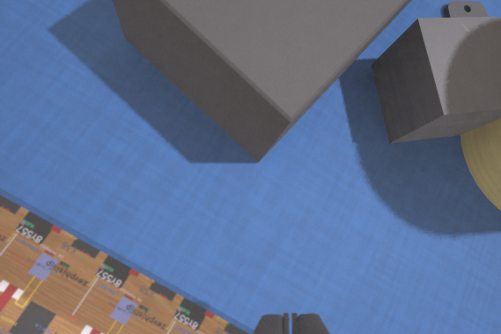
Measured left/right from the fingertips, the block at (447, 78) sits 2.2 inches to the right.
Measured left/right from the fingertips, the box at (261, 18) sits 0.3 inches to the left.
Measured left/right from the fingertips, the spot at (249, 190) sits 0.6 inches to the left.
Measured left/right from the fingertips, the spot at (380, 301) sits 1.4 inches to the right.
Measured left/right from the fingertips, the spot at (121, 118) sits 2.4 inches to the left.
